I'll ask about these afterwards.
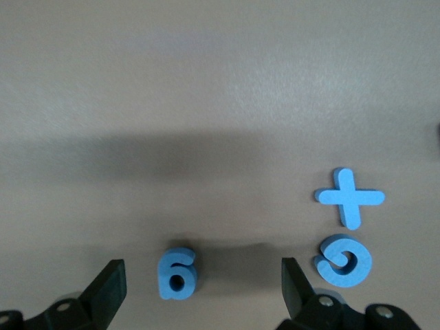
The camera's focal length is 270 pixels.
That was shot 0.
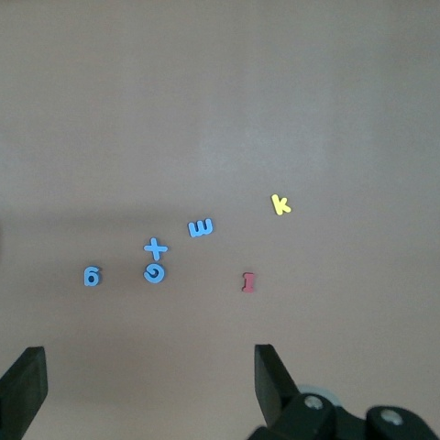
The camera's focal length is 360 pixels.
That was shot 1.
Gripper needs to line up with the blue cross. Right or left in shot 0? Right.
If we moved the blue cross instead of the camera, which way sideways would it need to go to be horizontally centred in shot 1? Right.
